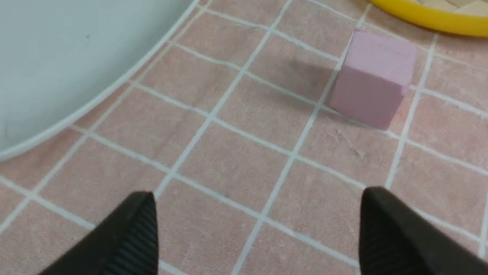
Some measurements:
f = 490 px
Prompt: How far should the jaws open to grab the small pink cube?
A. 6.3 centimetres
B. 3.4 centimetres
Response: B

Prompt: What depth would a depth sensor at the camera report for the small pink cube?
A. 8.9 centimetres
B. 24.5 centimetres
C. 40.8 centimetres
D. 14.8 centimetres
Response: B

